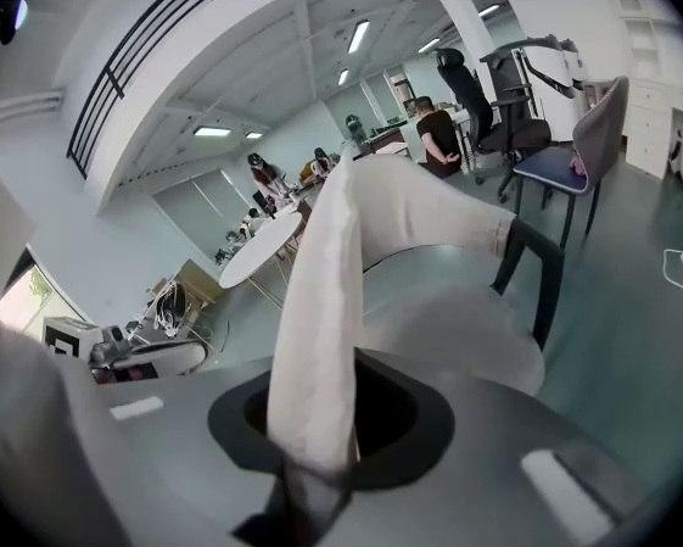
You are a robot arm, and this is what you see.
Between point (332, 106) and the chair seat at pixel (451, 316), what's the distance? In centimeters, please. 652.6
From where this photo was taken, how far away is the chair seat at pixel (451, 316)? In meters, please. 0.404
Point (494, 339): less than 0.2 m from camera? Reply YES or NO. NO
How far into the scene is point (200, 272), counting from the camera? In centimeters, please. 302.5
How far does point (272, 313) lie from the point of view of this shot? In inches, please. 63.7
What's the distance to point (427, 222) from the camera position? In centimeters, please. 41.1
